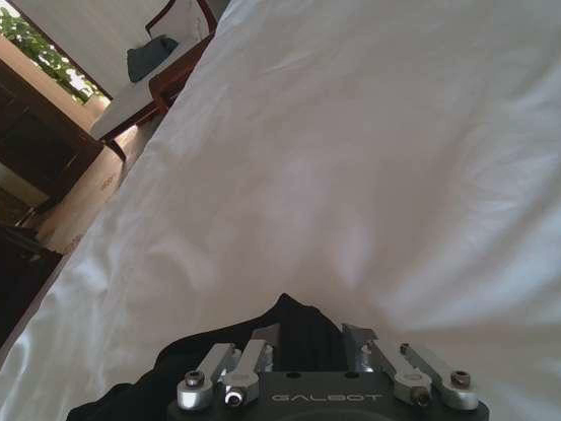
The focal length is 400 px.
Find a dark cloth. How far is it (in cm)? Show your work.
Pixel: (143, 60)
Edge pixels: (128, 70), (168, 37)
Apparent size = √((168 − 128)² + (70 − 37)²) = 52 px
Real size ≈ 44.8 cm
Distance = focal length × real size ÷ apparent size = 400 × 44.8 ÷ 52 = 344.6 cm
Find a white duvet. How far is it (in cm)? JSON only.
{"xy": [401, 164], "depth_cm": 28.9}
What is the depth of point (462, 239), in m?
0.23
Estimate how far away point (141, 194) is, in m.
0.58
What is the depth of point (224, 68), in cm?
72.3
